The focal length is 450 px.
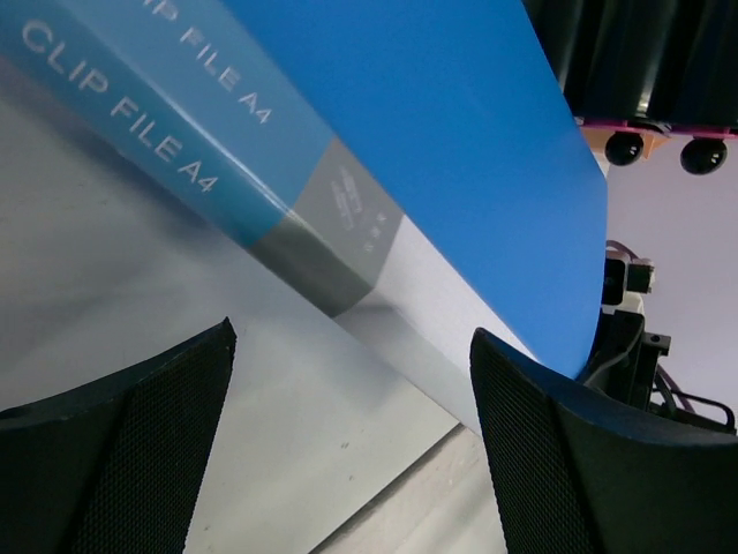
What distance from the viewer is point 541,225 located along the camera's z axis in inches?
10.10

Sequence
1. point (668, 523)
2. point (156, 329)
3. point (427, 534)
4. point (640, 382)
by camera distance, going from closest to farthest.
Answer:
point (668, 523) < point (156, 329) < point (640, 382) < point (427, 534)

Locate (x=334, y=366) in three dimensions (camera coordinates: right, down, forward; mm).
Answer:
(-21, 56, 293)

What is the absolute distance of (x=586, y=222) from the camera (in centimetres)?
31.6

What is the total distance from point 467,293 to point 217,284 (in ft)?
0.360

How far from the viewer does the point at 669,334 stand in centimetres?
84.7

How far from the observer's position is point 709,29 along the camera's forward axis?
0.275 metres

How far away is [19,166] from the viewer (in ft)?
0.432

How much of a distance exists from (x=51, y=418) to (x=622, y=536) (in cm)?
8.9

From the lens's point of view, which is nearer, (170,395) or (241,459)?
(170,395)

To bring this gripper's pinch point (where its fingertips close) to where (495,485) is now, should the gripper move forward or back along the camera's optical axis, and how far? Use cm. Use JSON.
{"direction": "back", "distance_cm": 3.1}

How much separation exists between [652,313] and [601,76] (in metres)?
0.699

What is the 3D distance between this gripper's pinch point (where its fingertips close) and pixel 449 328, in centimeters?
5.2

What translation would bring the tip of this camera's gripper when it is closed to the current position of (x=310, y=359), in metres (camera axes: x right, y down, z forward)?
(-0.028, 0.030, 0.122)

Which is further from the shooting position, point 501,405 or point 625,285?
point 625,285

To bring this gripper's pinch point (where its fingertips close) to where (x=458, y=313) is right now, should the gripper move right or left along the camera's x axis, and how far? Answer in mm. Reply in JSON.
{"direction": "right", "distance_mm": 44}

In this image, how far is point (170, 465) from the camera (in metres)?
0.104

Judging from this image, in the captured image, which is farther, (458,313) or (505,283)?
(505,283)

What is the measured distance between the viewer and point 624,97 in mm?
305

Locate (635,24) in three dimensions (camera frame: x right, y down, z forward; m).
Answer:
(0.177, -0.168, 0.294)

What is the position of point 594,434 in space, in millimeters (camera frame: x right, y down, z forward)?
(34, 23, 67)

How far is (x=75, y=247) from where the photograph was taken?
15.0cm

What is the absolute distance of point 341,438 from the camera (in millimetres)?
328

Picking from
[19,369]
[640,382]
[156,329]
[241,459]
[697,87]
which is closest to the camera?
[19,369]

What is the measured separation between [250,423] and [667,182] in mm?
866

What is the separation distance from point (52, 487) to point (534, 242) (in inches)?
9.15

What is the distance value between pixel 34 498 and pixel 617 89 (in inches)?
14.36
